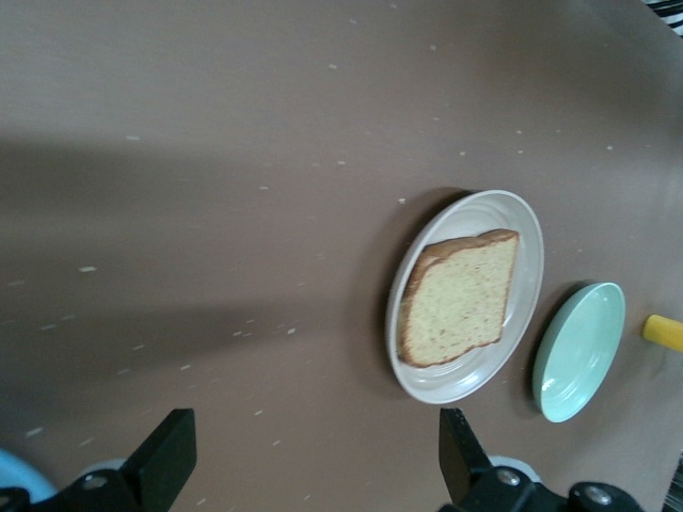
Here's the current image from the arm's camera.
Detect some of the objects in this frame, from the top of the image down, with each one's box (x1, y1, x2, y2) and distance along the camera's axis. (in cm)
white plate: [386, 190, 544, 404]; 35.7 cm
bread slice: [399, 229, 519, 367]; 35.7 cm
mint green bowl: [533, 283, 625, 422]; 57.0 cm

